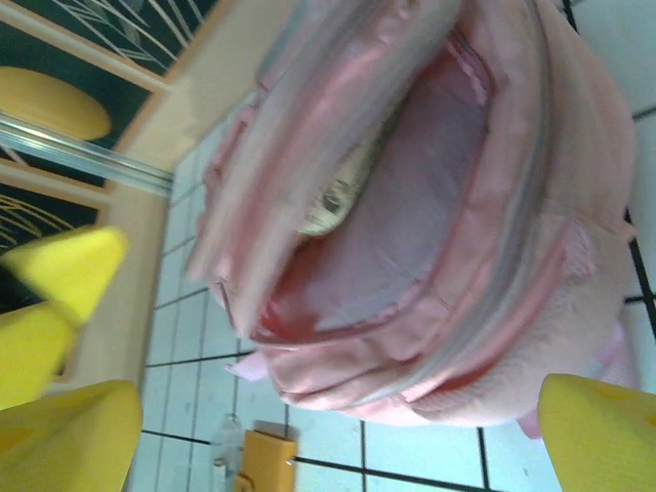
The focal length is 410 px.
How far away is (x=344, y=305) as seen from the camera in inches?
10.35

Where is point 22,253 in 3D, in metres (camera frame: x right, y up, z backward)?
(-0.169, -0.002, -0.221)

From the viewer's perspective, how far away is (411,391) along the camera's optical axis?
8.52 inches

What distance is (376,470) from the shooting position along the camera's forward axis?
29.7cm

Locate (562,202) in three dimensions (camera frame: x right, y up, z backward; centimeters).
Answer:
(10.9, 2.2, -18.6)

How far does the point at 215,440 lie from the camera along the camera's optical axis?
1.534 ft

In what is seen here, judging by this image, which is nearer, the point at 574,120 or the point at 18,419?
the point at 18,419

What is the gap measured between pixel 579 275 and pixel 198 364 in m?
0.492

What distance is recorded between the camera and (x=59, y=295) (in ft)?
0.762

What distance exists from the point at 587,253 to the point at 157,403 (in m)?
0.630

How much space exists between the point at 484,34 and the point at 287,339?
0.214 meters

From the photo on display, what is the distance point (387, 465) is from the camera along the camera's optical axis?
0.954ft

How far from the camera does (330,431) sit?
34.0 centimetres

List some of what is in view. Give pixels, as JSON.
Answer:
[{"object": "student bag", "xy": [410, 236]}]

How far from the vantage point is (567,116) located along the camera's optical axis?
194 mm

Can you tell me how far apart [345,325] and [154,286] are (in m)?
0.606

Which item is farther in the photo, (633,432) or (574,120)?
(574,120)

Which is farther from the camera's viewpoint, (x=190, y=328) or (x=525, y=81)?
(x=190, y=328)
